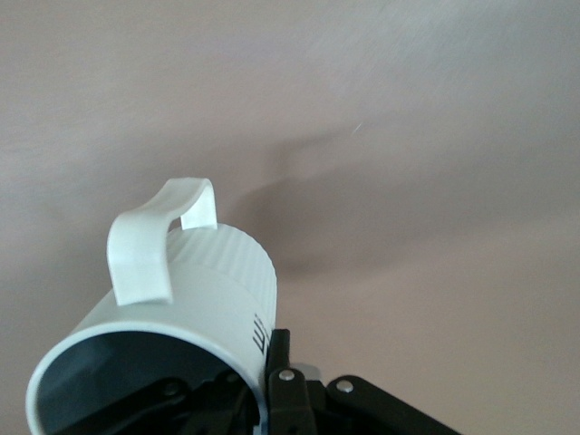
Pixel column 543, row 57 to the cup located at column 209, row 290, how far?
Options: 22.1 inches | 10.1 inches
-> 10.1 inches
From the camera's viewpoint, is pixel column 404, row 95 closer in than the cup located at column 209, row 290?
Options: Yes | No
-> No
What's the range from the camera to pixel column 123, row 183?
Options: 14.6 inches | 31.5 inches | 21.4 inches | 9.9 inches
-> 9.9 inches
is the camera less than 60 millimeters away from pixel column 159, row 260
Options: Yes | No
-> No
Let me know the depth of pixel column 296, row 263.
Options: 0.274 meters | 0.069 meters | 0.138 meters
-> 0.274 meters
